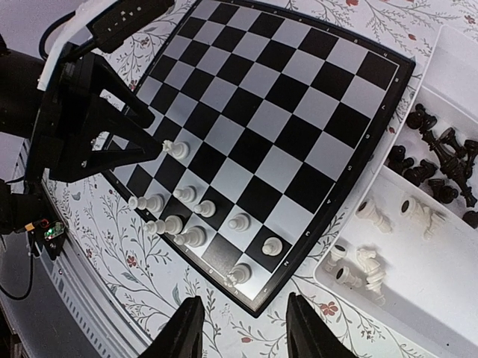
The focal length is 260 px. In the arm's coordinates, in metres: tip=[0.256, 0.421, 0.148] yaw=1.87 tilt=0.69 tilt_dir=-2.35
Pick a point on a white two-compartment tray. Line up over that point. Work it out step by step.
White two-compartment tray: pixel (430, 283)
Where the gripper would land: (294, 258)
Offset right in the picture: about 0.125 m
Offset up in the picture: about -0.034 m
Picture right, in the arm's axes = (cos(yaw), sin(yaw)) = (cos(1.87), sin(1.87)) = (-0.295, 0.956)
Picture up, in the arm's axes = (-sin(yaw), cos(yaw)) = (-0.956, -0.295)
Move = offset right * picture right + offset up * picture up = 0.125 * (-0.295, 0.956) + (-0.034) * (-0.956, -0.295) = (-0.004, 0.130) m
Target = tip + move = (0.256, 0.421) + (-0.004, 0.130) = (0.252, 0.551) m
Length of the move = sqrt((-0.004)^2 + 0.130^2) = 0.130 m
Lined up to begin with (within 0.02 m)? 0.130 >= 0.02, so no
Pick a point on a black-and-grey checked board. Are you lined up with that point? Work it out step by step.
Black-and-grey checked board: pixel (279, 98)
Where the gripper would land: (294, 258)
Offset right in the picture: about -0.005 m
Offset up in the picture: about 0.143 m
Picture right, in the arm's axes = (cos(yaw), sin(yaw)) = (cos(1.87), sin(1.87)) = (-0.295, 0.956)
Picture up, in the arm's axes = (-sin(yaw), cos(yaw)) = (-0.956, -0.295)
Move = offset right * picture right + offset up * picture up = -0.005 * (-0.295, 0.956) + 0.143 * (-0.956, -0.295) = (-0.135, -0.047) m
Target = tip + move = (0.256, 0.421) + (-0.135, -0.047) = (0.121, 0.374) m
Length of the move = sqrt((-0.135)^2 + (-0.047)^2) = 0.143 m
Lined up (within 0.02 m)? 0.143 >= 0.02, so no
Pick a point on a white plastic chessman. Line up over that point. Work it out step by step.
White plastic chessman: pixel (367, 210)
Where the gripper would land: (294, 258)
Offset right in the picture: about 0.063 m
Offset up in the picture: about 0.037 m
Picture right, in the arm's axes = (cos(yaw), sin(yaw)) = (cos(1.87), sin(1.87)) = (-0.295, 0.956)
Picture up, in the arm's axes = (-sin(yaw), cos(yaw)) = (-0.956, -0.295)
Move = offset right * picture right + offset up * picture up = 0.063 * (-0.295, 0.956) + 0.037 * (-0.956, -0.295) = (-0.054, 0.049) m
Target = tip + move = (0.256, 0.421) + (-0.054, 0.049) = (0.202, 0.470) m
Length of the move = sqrt((-0.054)^2 + 0.049^2) = 0.073 m
Lined up to begin with (within 0.02 m)? 0.073 >= 0.02, so no
